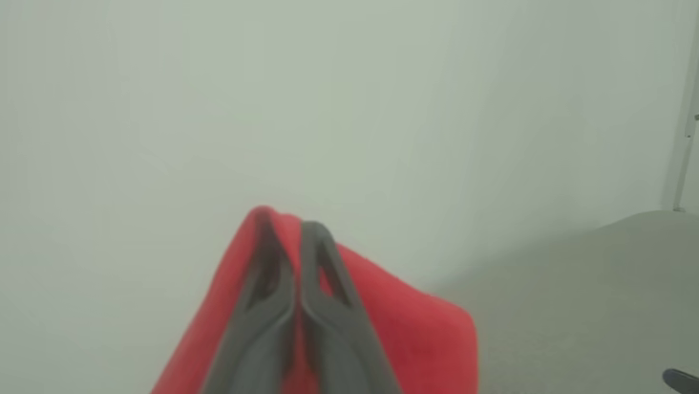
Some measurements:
camera to point x=6, y=154 distance pls
(in m) 0.443 meters
Which has the lower depth value, point x=345, y=53 or point x=623, y=19? point x=345, y=53
Distance of point x=507, y=108 from the lens in m? 0.977 meters
Checking: how far is point x=454, y=246 from my camera right now in m? 0.993 meters
Find the distance between point x=431, y=91 and point x=454, y=246. (in m) 0.341 meters
What's the straight distance from point x=345, y=53 over to point x=623, y=19 in m? 0.880 meters
